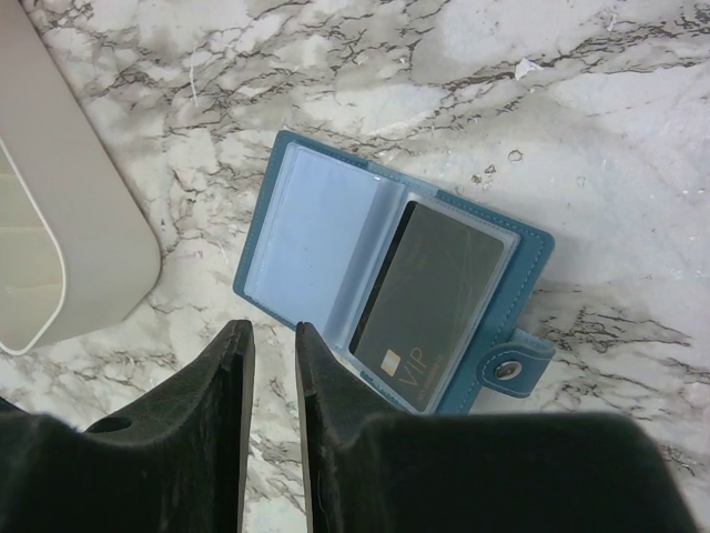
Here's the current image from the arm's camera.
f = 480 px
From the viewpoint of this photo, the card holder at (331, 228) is two hundred fifty-three millimetres away.
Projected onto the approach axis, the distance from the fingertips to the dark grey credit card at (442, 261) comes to fifty-eight millimetres.
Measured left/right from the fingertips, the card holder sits twenty-seven millimetres right.
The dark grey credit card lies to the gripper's right.
